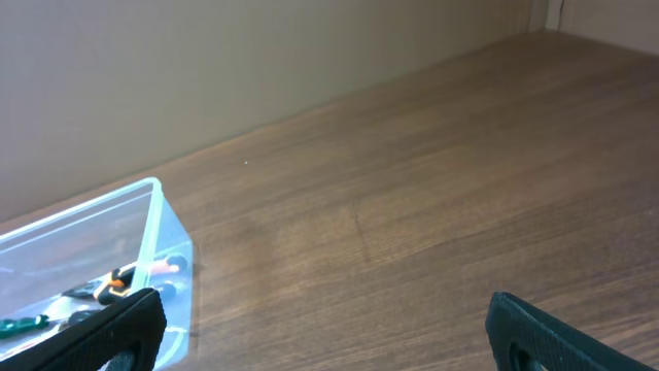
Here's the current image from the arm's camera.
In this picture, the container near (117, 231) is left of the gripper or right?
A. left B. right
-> A
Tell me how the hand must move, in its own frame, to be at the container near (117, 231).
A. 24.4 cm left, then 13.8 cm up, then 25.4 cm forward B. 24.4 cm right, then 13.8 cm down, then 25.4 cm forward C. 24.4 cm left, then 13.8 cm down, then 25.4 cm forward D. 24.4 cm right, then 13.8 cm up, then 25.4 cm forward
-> C
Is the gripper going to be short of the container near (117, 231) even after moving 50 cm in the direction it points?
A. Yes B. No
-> B
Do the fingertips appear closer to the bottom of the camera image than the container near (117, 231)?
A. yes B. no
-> A
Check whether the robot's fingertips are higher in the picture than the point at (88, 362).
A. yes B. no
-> A
